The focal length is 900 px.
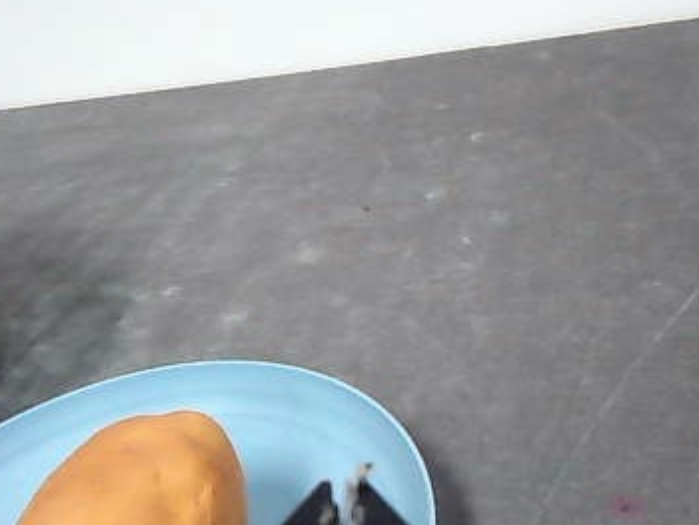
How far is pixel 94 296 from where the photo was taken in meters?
0.487

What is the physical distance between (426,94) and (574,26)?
151 mm

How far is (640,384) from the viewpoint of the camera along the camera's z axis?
0.336 metres

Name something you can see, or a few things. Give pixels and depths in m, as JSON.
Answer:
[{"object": "plate", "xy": [310, 426], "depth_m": 0.334}]

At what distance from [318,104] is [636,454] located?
45.2 centimetres

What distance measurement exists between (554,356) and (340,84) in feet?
1.376

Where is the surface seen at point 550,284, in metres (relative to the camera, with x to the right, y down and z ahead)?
(0.091, 0.010, 0.409)

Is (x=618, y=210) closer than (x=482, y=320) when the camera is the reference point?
No

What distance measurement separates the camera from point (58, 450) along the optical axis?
346mm

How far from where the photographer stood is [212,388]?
0.356 metres

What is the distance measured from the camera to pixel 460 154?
1.838 ft

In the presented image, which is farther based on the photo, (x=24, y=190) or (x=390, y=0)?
(x=390, y=0)

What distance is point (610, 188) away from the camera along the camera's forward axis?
0.480 meters

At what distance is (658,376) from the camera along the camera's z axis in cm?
33.9

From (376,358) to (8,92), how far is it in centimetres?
60.5

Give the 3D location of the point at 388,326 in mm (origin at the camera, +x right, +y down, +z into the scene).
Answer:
(18, 29, 405)

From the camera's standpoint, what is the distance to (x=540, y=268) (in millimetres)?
423

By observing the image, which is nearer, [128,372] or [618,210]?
[128,372]
